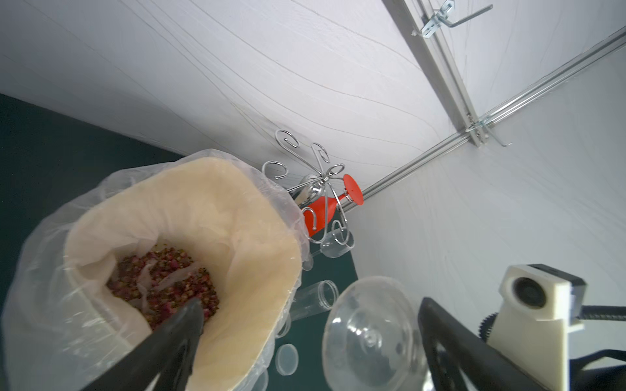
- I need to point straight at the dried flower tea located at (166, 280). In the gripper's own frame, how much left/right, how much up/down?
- Go 25.3 cm left and 22.4 cm down.
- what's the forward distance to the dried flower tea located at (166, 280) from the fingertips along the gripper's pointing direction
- Around 21.6 cm to go.
